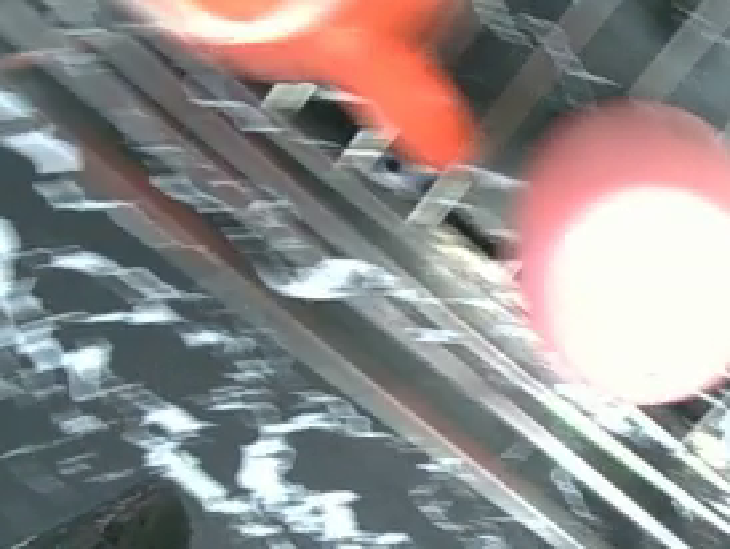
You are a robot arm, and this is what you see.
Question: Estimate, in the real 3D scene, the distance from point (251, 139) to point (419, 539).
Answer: about 6.5 in

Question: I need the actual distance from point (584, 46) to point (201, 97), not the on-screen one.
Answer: about 5.3 in

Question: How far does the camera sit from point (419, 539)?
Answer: about 15.9 in

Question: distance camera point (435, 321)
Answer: about 15.0 in

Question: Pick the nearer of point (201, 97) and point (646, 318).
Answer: point (646, 318)

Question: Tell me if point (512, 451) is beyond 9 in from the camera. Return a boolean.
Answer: true

